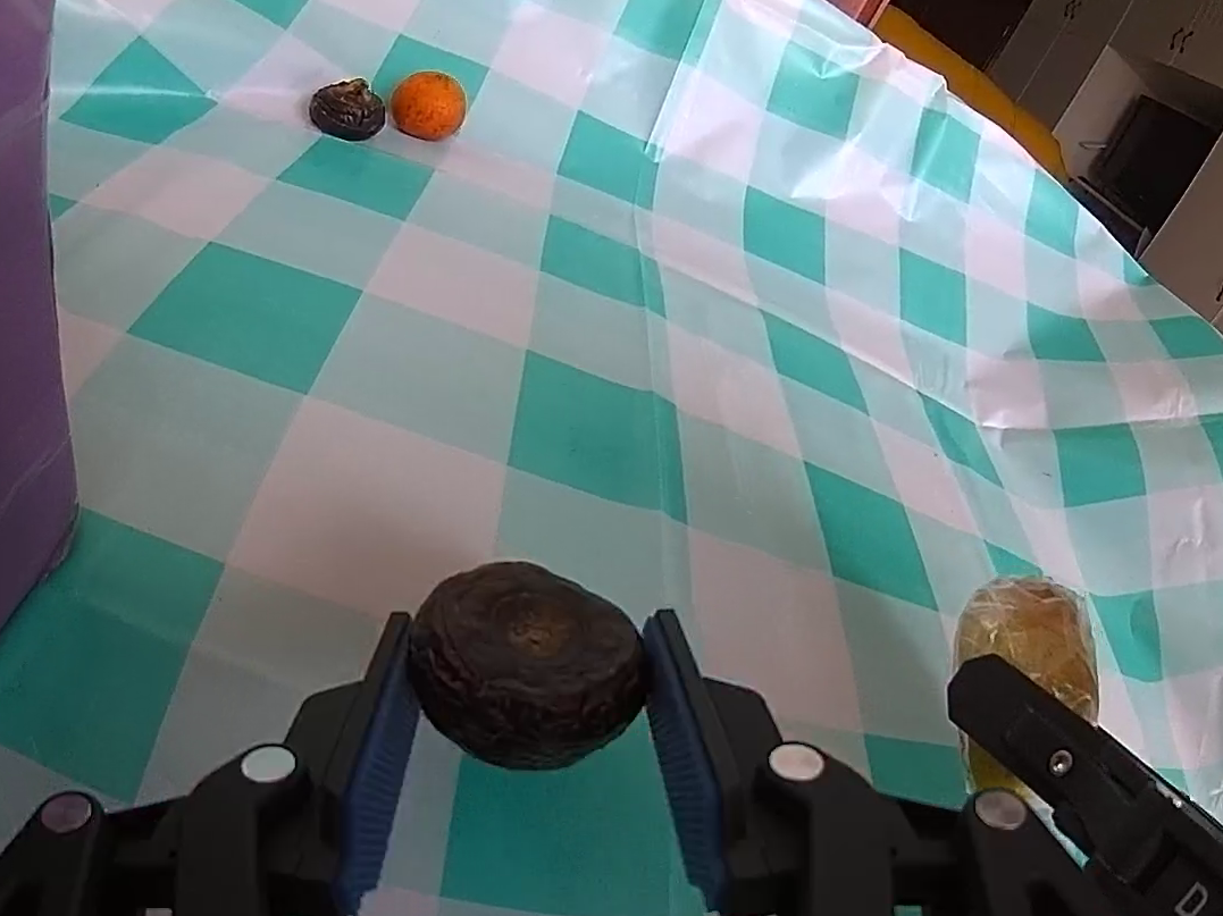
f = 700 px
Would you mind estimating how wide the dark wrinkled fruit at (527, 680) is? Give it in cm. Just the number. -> 3.9
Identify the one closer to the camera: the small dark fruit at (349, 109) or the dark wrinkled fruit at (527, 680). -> dark wrinkled fruit
